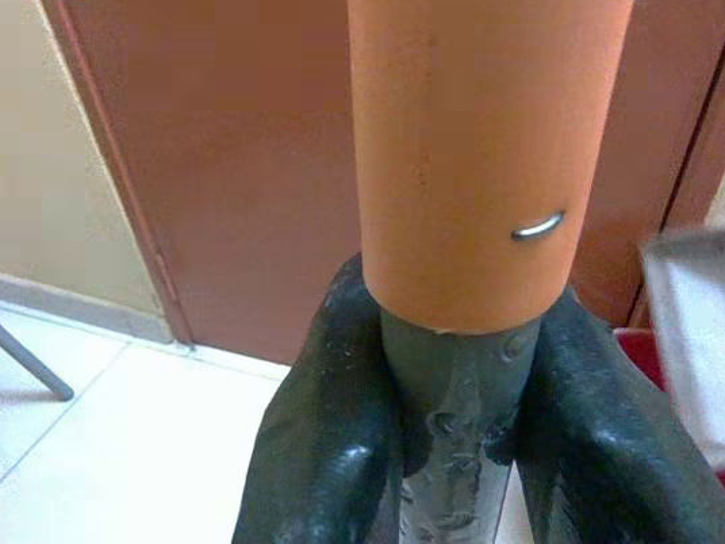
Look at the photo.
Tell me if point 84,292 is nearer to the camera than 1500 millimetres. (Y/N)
Y
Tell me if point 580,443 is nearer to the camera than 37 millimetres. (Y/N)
N
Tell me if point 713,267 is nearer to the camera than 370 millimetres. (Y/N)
N
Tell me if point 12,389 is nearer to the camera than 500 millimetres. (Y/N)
N
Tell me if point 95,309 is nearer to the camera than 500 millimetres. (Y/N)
N
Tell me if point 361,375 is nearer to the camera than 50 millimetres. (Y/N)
N
